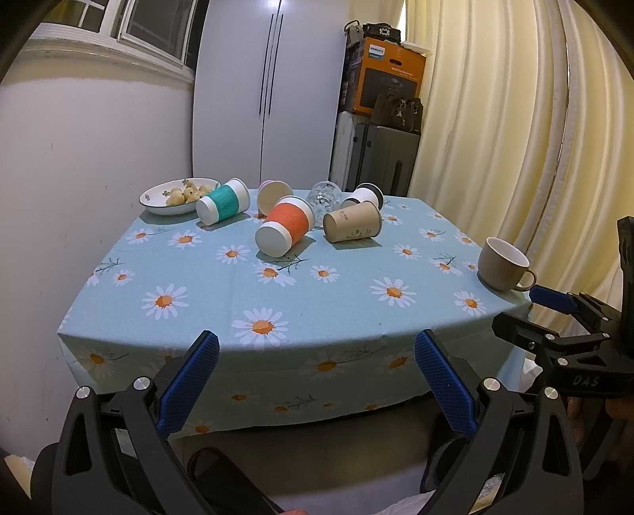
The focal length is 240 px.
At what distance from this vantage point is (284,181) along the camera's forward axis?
170.8 centimetres

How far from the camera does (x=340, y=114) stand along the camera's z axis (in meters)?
1.48

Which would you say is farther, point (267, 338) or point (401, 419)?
point (401, 419)

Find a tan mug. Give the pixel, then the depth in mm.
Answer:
[502,269], 329 mm

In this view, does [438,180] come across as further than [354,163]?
No

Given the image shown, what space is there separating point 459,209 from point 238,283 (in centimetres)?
124.0

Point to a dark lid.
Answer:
(377, 192)

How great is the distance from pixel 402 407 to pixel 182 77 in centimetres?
189.2

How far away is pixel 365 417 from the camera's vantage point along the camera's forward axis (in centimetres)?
55.2

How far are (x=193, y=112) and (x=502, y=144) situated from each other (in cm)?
179.9

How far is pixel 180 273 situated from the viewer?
307mm

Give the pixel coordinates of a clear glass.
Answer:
(324, 197)

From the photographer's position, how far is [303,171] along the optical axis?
1696 millimetres

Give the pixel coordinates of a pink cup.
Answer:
(272,196)

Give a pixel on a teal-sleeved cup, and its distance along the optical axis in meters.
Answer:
(223, 201), 0.417 meters

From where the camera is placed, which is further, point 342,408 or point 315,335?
point 342,408

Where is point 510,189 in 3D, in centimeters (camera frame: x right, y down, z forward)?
(82.3, -32.7, 77.4)

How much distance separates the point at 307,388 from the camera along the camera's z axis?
0.969ft

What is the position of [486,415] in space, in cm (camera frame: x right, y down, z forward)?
(5.1, 4.5, 5.0)

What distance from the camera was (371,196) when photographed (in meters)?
0.50

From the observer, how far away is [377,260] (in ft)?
1.30

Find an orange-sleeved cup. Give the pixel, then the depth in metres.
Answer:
(284, 231), 0.342 metres

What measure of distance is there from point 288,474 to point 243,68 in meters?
1.97
